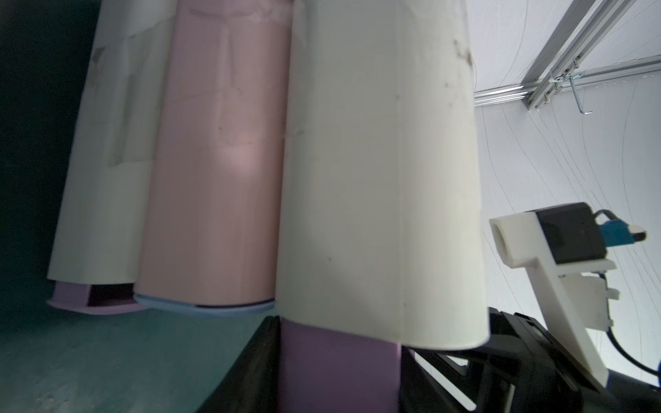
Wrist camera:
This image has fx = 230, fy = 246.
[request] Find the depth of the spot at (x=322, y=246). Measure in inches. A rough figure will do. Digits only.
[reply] 3
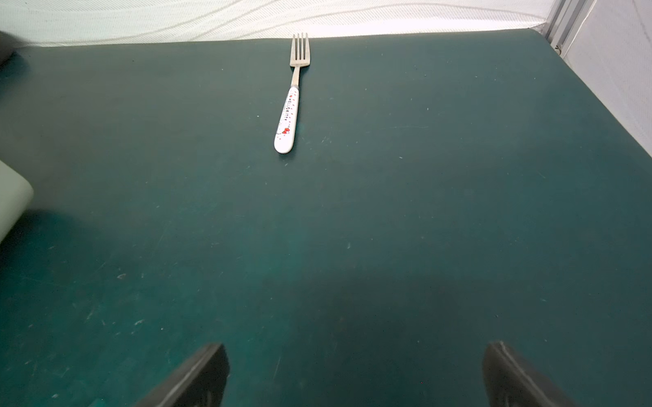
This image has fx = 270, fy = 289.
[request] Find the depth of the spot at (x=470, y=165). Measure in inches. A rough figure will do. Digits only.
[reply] 9
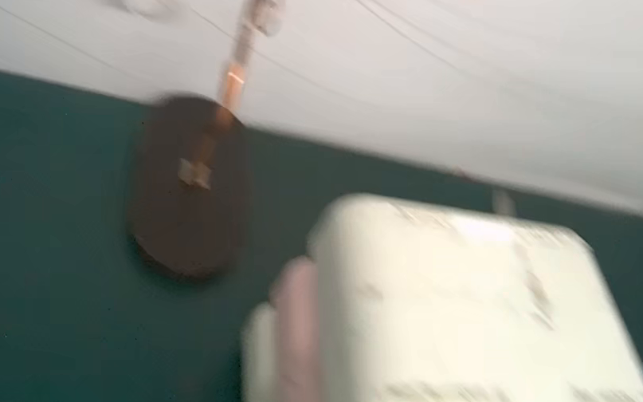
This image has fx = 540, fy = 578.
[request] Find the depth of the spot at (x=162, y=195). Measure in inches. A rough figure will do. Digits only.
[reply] 21
